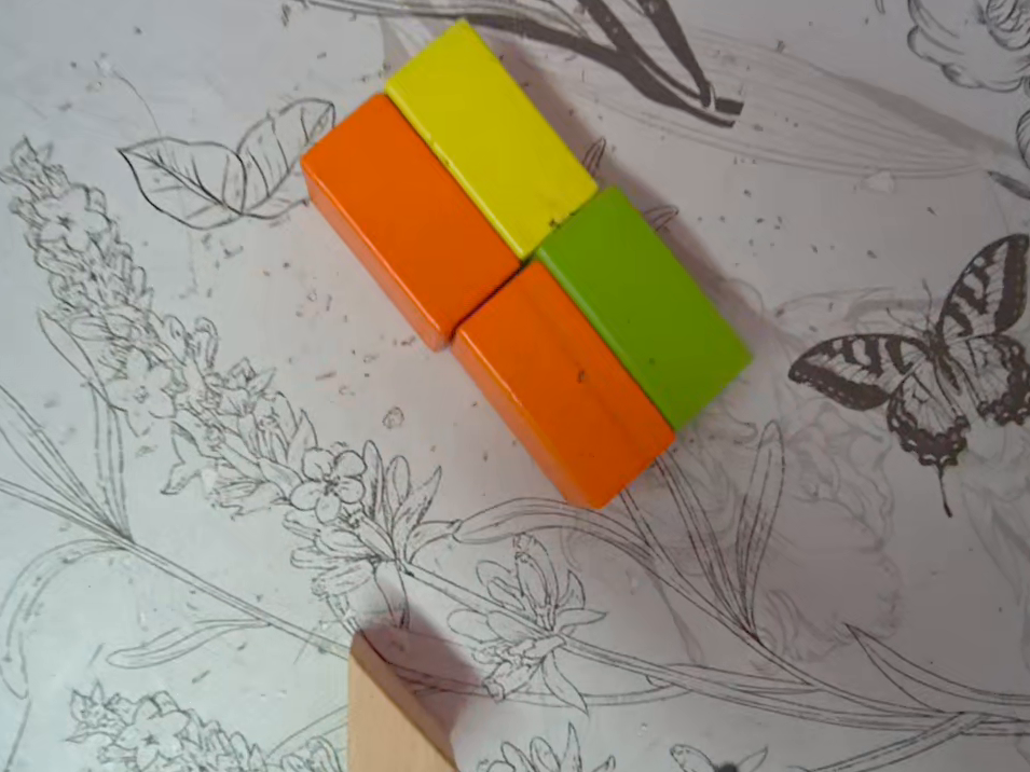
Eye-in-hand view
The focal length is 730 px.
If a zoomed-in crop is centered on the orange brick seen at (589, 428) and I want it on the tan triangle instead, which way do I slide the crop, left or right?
left
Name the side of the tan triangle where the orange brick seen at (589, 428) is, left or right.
right
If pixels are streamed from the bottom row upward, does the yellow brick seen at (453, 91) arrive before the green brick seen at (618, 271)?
no
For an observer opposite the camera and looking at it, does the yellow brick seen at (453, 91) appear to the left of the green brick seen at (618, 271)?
no
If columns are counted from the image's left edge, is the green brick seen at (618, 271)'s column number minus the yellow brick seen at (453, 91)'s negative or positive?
positive
